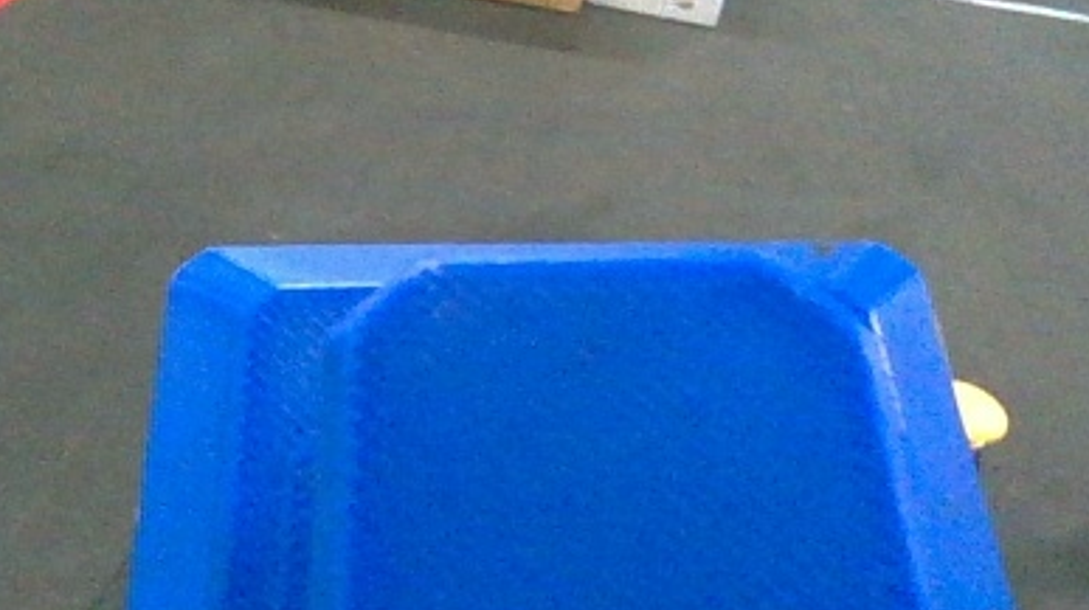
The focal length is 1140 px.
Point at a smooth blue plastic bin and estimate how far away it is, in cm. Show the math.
Position in the image: (589, 577)
Opposite edges: (130, 576), (1003, 576)
Span in the image = 1003 − 130 = 873 px
Real span ≈ 5.1 cm
Distance = focal length × real span / span in the image = 1140 × 5.1 / 873 = 6.7 cm
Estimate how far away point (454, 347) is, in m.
0.066
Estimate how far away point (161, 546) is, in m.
0.067
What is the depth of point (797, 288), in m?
0.069
